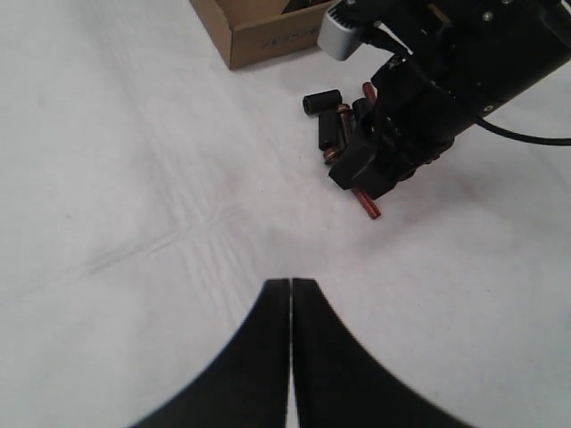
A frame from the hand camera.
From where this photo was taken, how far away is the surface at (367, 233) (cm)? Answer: around 37.8 centimeters
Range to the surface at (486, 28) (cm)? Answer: around 21.7 centimeters
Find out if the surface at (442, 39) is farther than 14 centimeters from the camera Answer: yes
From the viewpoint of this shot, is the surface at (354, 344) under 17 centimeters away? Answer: yes
